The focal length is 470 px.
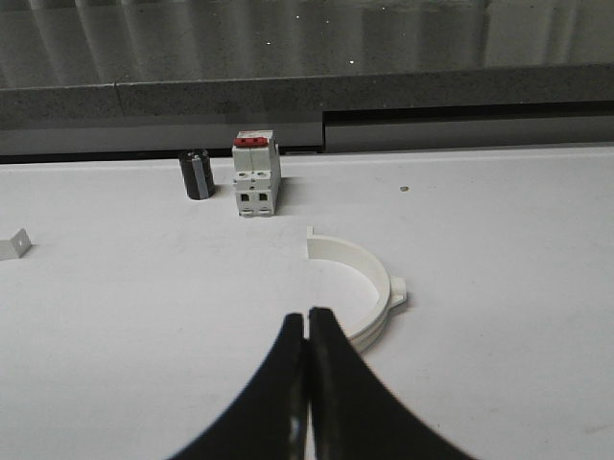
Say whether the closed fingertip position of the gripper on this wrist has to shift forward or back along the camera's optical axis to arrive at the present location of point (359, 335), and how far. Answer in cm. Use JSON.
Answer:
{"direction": "forward", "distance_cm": 18.3}

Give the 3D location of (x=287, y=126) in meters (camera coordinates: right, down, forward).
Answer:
(-0.020, -0.110, 0.559)

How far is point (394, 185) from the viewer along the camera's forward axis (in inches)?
19.37

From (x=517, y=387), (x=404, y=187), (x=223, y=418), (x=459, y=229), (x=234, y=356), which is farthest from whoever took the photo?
(x=404, y=187)

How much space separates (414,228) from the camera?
0.425m

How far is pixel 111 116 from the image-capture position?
1.806 ft

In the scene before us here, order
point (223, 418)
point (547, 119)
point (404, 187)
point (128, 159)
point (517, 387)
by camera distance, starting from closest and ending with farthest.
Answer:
point (223, 418) → point (517, 387) → point (404, 187) → point (547, 119) → point (128, 159)

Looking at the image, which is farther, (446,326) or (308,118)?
(308,118)

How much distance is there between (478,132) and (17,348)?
493mm

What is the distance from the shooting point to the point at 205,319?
0.345 metres

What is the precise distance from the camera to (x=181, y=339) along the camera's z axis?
1.082 feet

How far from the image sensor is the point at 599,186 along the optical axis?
0.464 metres

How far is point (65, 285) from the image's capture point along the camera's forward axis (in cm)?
38.9

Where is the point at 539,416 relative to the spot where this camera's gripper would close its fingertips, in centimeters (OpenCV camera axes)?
(12.7, 7.7, 14.7)

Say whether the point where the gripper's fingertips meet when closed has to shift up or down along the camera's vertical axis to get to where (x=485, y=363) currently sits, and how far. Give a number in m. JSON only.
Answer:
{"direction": "down", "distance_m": 0.058}

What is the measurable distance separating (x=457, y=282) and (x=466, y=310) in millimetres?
30

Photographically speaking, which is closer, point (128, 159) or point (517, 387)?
point (517, 387)

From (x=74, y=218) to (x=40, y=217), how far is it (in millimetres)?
37

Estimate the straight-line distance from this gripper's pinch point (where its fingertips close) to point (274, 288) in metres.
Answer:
0.254

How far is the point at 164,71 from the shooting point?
21.76 inches

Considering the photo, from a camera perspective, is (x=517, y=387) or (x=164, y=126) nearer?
(x=517, y=387)

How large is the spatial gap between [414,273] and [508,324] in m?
0.078

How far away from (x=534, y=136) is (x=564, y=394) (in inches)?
13.94

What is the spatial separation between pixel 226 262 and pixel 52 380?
151 millimetres

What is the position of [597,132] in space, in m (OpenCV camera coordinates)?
(0.332, -0.098, 0.539)

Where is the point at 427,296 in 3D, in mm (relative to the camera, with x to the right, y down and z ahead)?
(91, 57, 350)

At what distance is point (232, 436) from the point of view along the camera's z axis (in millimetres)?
66
